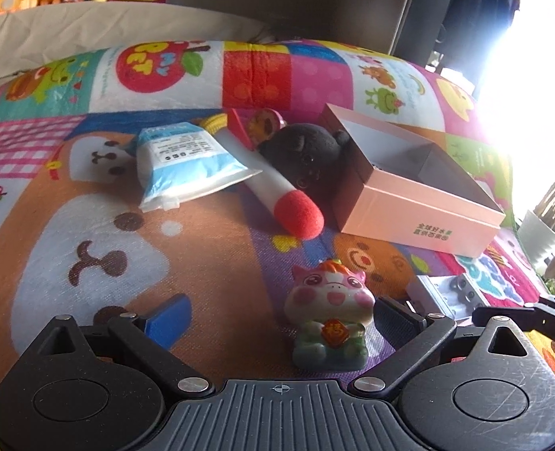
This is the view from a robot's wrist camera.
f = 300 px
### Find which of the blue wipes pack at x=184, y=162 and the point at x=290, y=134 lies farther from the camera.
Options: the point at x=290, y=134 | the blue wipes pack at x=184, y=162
the point at x=290, y=134

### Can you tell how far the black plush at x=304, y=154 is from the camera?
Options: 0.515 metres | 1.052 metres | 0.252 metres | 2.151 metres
0.252 metres

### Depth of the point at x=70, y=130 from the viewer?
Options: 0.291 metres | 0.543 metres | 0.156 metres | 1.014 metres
0.291 metres

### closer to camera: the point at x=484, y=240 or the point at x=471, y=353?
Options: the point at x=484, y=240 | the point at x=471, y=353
the point at x=471, y=353

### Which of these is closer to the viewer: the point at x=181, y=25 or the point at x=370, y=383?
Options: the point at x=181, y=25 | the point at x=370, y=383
the point at x=370, y=383

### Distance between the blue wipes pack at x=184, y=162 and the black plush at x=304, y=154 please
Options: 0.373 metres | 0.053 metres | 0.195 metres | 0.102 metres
0.102 metres

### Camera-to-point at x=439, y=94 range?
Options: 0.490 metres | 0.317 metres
0.490 metres

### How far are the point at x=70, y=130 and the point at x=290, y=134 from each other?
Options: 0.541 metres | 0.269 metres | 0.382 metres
0.269 metres

